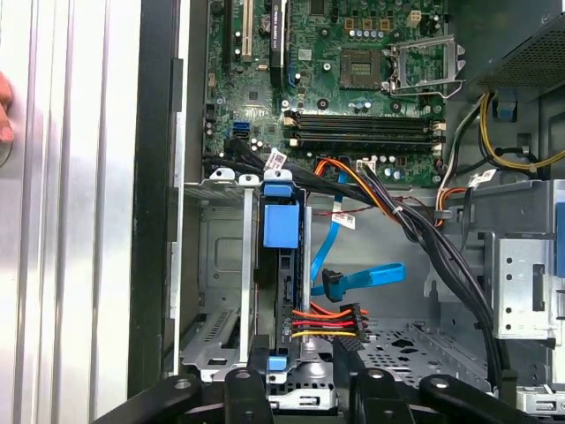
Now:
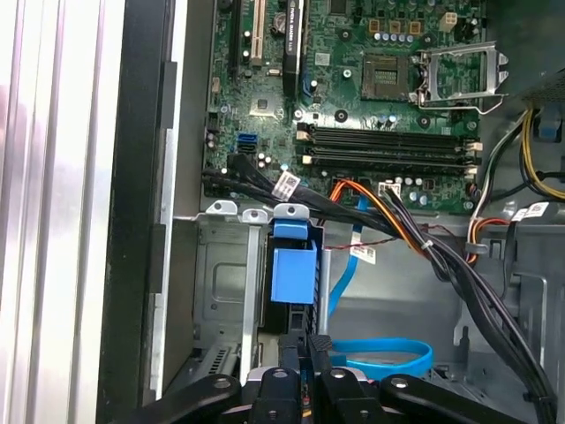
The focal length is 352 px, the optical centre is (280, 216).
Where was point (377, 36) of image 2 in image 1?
[352, 33]
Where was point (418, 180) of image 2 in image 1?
[391, 158]
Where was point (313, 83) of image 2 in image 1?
[297, 76]
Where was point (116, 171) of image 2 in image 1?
[139, 146]
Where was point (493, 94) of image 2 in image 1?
[453, 80]
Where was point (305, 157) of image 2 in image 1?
[291, 140]
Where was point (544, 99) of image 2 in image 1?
[496, 83]
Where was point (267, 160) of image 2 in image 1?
[259, 144]
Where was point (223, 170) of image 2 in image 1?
[221, 154]
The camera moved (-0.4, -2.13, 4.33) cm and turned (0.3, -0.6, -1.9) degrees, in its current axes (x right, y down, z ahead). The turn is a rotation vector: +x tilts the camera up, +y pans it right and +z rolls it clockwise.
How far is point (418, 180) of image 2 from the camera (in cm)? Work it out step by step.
In image 1: (391, 158)
Lens distortion: small
Without the rotation = (391, 158) rotated by (-0.3, 0.6, 1.9) degrees = (397, 163)
Parallax in x = 397 - 418 = -21 px
Pixels from centre = 397 - 280 = 117 px
Depth = (focal length · move right - pixels from centre · move ahead) / parallax = (352 · (-0.4) - 117 · 4.33) / (-21) = (-140.8 - 506.61) / (-21) = -647.41 / (-21) = 30.8 cm
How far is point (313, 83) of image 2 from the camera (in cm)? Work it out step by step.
In image 1: (297, 76)
Lens distortion: small
Without the rotation = (297, 76) rotated by (-0.3, 0.6, 1.9) degrees = (305, 79)
Parallax in x = 305 - 313 = -8 px, too small to triangulate
Depth ≈ 30.4 cm
